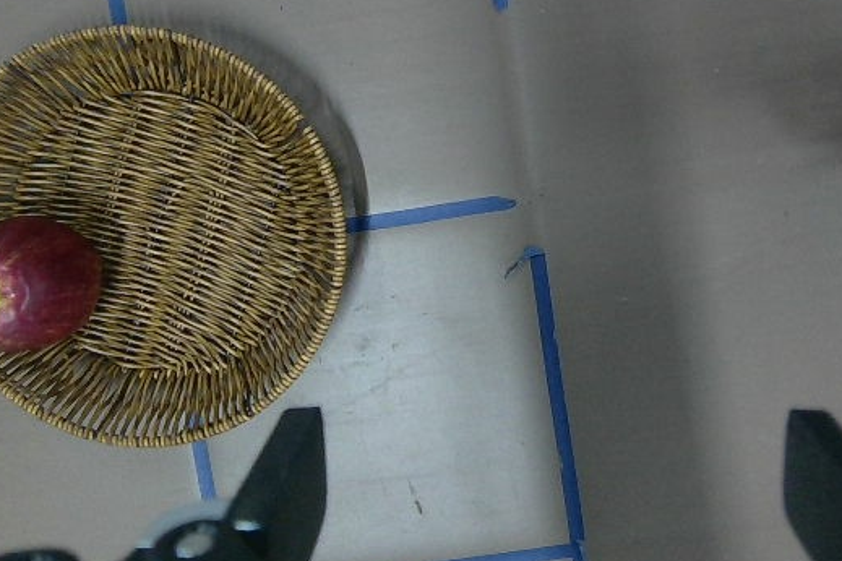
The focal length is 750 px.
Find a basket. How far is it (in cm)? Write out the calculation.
Location: (138, 135)
Opposite edges: (150, 29), (150, 445)
Size in pixels = 445 − 29 = 416 px
True size ≈ 25.0 cm
Distance from the camera = focal length × true size ÷ size in pixels = 750 × 25.0 ÷ 416 = 45.1 cm
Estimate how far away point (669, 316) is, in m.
0.480
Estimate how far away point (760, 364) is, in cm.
48.2
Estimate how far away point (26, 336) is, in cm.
41.4
